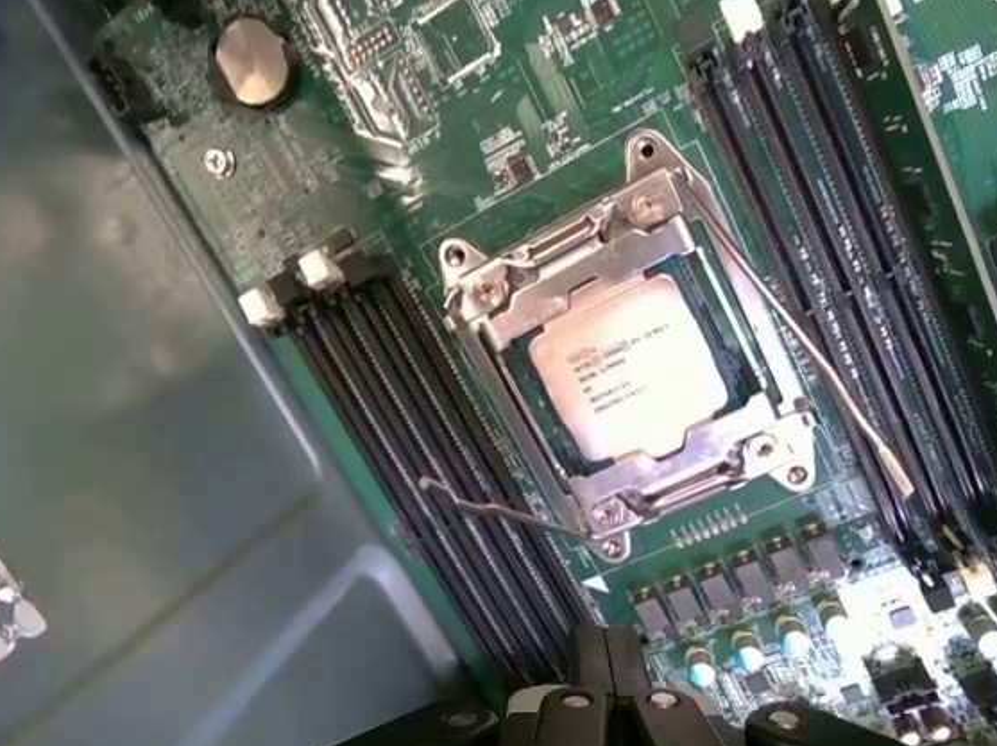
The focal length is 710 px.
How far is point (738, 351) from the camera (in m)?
0.183
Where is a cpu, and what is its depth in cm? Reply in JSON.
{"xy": [627, 371], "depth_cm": 18.3}
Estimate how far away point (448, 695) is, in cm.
22.2
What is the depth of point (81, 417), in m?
0.140
